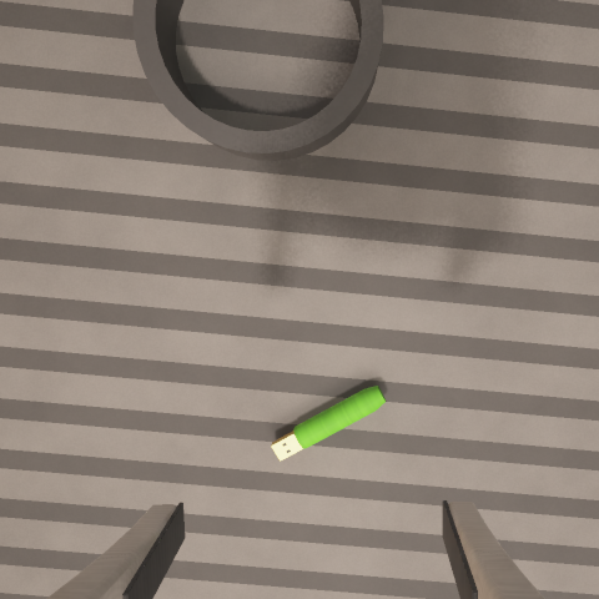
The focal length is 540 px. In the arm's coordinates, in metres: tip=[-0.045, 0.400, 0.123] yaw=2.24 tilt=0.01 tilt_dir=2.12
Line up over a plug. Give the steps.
Plug: at (328, 422)
Going straight down, the gripper lands at: (328, 384)
Error right in the picture ~ 0.000 m
Error up in the picture ~ -0.013 m
Picture right, in the arm's axes = (cos(yaw), sin(yaw)) = (cos(2.24), sin(2.24)) = (-0.620, 0.784)
Picture up, in the arm's axes = (-sin(yaw), cos(yaw)) = (-0.784, -0.620)
Move = error right * picture right + error up * picture up = 0.000 * (-0.620, 0.784) + (-0.013) * (-0.784, -0.620) = (0.010, 0.008) m
New position = tip + move = (-0.045, 0.400) + (0.010, 0.008) = (-0.035, 0.408) m
Length of the move = sqrt(0.010**2 + 0.008**2) = 0.013 m
Lined up already (within 0.02 m)? 0.013 < 0.02, so yes
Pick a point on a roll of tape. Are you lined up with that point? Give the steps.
Roll of tape: at (257, 145)
Going straight down, the gripper lands at: (328, 384)
Error right in the picture ~ -0.025 m
Error up in the picture ~ 0.102 m
Picture right, in the arm's axes = (cos(yaw), sin(yaw)) = (cos(2.24), sin(2.24)) = (-0.620, 0.784)
Picture up, in the arm's axes = (-sin(yaw), cos(yaw)) = (-0.784, -0.620)
Move = error right * picture right + error up * picture up = -0.025 * (-0.620, 0.784) + 0.102 * (-0.784, -0.620) = (-0.064, -0.083) m
New position = tip + move = (-0.045, 0.400) + (-0.064, -0.083) = (-0.109, 0.317) m
Length of the move = sqrt((-0.064)**2 + (-0.083)**2) = 0.105 m
Lined up (within 0.02 m)? 0.105 >= 0.02, so no
